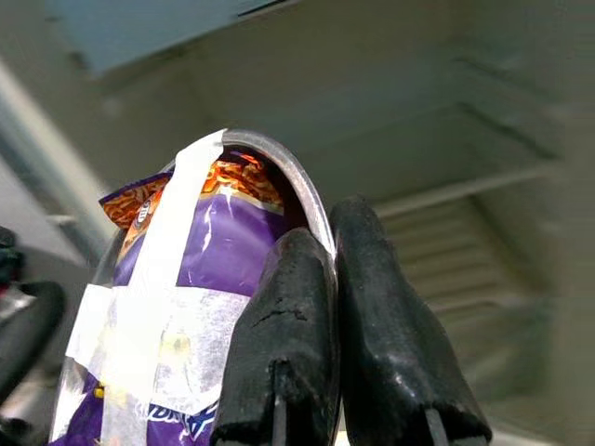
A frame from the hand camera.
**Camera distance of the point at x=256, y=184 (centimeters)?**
The point at x=256, y=184 sits about 12.9 centimeters away.

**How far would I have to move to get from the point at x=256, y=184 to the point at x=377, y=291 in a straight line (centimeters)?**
Estimated: 7.4 centimeters.

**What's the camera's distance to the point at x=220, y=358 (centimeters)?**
Estimated at 10.6 centimeters.

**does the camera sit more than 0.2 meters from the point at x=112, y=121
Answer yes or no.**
yes

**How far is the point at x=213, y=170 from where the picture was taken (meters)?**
About 0.131 meters from the camera.

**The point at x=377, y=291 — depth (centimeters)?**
Its depth is about 6.4 centimeters.

